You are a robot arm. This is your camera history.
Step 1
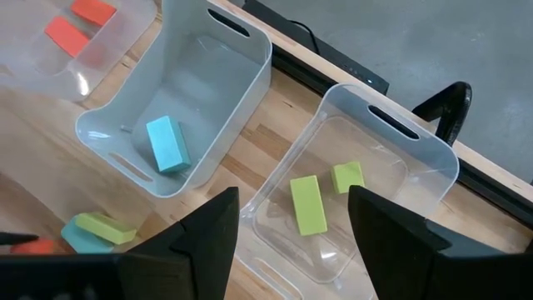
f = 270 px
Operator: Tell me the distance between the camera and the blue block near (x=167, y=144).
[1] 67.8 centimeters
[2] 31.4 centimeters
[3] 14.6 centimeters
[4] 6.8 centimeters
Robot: [2] 31.4 centimeters
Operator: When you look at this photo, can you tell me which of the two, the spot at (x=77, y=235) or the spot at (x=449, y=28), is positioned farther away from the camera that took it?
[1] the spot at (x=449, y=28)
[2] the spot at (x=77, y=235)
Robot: [1] the spot at (x=449, y=28)
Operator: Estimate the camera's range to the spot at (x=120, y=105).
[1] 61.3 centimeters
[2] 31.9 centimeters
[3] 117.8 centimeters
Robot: [2] 31.9 centimeters
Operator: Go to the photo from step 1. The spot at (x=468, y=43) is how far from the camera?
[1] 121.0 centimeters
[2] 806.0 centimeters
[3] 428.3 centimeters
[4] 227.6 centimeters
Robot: [1] 121.0 centimeters
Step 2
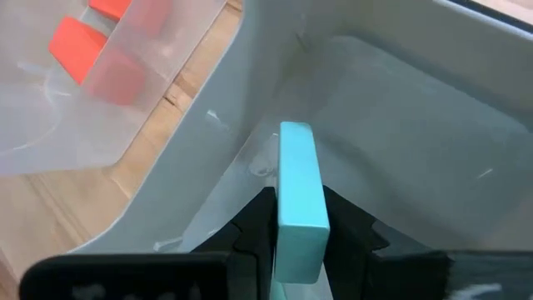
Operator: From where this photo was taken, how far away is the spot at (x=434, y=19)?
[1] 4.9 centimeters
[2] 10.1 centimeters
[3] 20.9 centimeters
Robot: [2] 10.1 centimeters
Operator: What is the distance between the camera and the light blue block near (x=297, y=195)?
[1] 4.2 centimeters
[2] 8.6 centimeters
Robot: [2] 8.6 centimeters
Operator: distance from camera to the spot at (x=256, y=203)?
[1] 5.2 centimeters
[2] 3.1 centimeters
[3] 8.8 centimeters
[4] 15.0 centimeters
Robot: [3] 8.8 centimeters
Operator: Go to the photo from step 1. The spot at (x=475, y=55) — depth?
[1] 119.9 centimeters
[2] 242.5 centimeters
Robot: [1] 119.9 centimeters
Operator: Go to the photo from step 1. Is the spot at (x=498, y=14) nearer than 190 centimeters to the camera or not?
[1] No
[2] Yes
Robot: [2] Yes
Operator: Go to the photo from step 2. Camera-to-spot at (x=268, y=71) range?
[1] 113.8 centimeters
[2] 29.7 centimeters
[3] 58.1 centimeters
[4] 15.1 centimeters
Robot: [4] 15.1 centimeters
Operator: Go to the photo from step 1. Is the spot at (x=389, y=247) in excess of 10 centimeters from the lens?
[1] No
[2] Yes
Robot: [1] No
